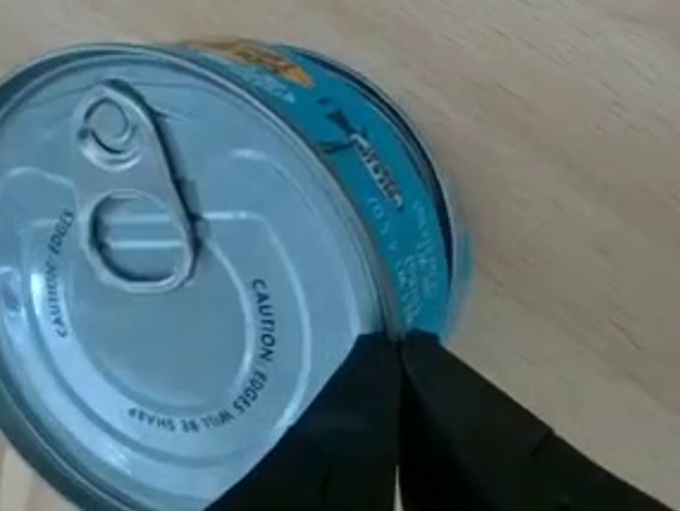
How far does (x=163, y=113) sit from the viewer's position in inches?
4.52

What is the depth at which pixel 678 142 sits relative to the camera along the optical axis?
165 mm

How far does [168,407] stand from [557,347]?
0.090m

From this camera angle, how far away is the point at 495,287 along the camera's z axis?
0.582 feet

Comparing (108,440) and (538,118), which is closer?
(108,440)

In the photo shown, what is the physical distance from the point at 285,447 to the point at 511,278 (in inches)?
4.55

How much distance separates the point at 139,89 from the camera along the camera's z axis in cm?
11.5

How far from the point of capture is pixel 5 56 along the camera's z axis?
0.685 ft

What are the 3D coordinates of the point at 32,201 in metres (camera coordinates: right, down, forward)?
(-0.051, -0.009, 0.127)

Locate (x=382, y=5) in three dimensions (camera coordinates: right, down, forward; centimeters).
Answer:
(1.0, -5.9, 18.1)

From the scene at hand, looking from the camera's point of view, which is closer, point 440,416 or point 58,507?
point 440,416

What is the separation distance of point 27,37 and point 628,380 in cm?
17.6

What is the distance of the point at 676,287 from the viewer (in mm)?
167

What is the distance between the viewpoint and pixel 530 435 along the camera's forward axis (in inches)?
2.90

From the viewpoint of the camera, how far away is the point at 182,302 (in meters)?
0.123

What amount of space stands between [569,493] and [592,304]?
0.379 feet

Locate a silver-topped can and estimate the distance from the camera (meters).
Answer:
[184, 314], 0.124 meters

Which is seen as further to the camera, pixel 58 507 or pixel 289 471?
pixel 58 507
